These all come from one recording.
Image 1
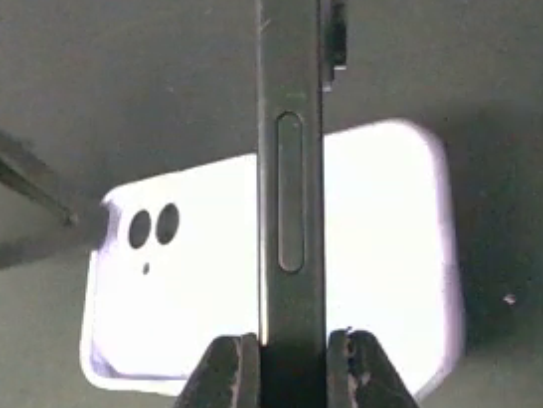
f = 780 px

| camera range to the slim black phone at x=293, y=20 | 3.5 inches. |
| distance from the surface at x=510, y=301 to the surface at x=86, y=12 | 9.1 inches. |
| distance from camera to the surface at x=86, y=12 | 14.2 inches. |
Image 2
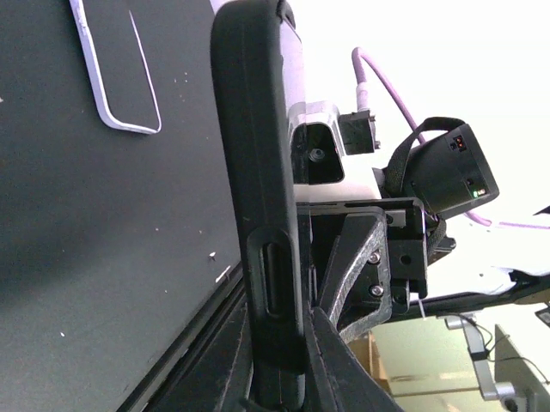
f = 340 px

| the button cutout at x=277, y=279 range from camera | 2.7 inches. |
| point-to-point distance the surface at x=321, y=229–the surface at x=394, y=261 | 2.1 inches. |
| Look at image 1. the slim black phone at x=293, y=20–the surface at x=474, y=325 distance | 7.1 inches. |
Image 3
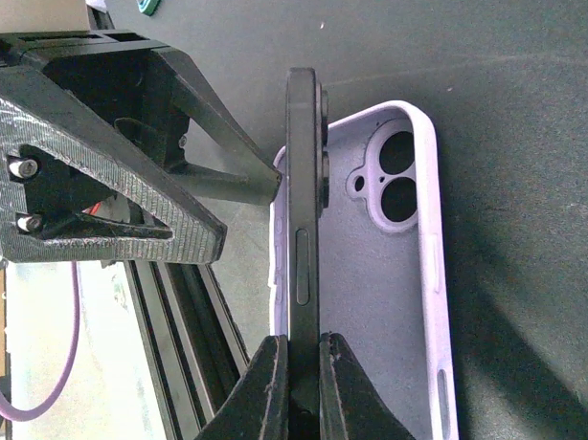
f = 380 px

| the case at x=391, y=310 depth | 5.3 inches. |
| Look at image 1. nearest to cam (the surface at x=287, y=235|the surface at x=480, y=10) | The surface at x=287, y=235. |
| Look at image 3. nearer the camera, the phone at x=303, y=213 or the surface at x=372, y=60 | The phone at x=303, y=213. |
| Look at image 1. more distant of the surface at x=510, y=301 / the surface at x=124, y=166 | The surface at x=124, y=166. |
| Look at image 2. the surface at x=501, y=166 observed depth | 26.5 inches. |
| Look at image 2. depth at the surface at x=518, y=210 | 27.1 inches. |
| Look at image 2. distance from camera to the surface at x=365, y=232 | 7.0 inches. |
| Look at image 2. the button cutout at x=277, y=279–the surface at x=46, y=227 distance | 8.8 inches. |
